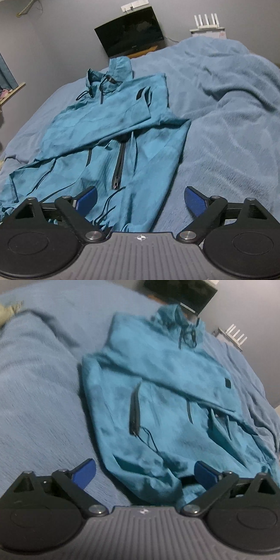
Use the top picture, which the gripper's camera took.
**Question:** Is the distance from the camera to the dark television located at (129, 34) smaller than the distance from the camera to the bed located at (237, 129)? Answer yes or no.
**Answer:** no

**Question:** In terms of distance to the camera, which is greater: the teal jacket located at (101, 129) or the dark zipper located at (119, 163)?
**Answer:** the teal jacket

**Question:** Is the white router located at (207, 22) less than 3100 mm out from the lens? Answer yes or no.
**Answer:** yes

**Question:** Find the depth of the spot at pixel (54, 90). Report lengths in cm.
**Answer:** 260 cm

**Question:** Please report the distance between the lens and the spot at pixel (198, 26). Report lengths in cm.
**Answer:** 174 cm

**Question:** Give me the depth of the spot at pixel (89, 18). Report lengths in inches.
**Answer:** 75 in

